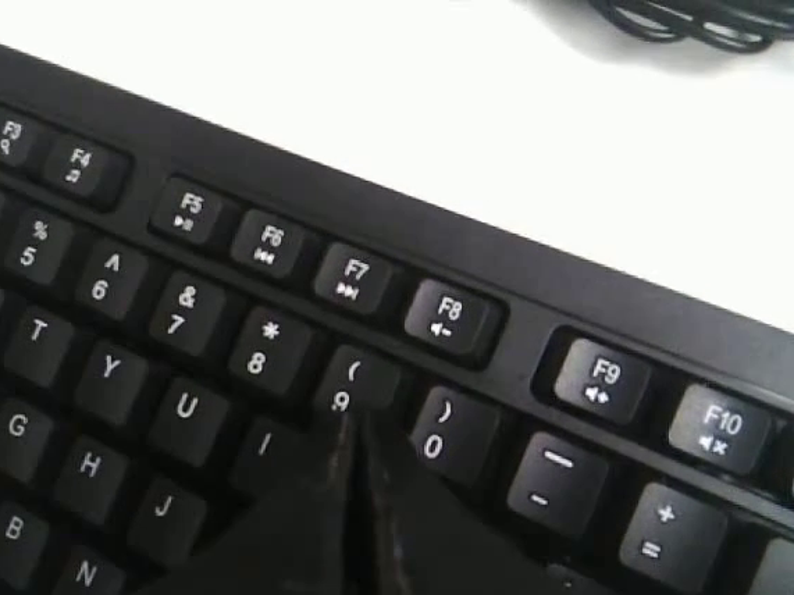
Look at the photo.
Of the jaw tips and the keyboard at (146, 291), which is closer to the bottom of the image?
The jaw tips
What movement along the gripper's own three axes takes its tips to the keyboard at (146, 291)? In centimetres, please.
Left: 4.3 centimetres, up: 2.7 centimetres, forward: 3.4 centimetres
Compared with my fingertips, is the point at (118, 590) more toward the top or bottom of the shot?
Bottom
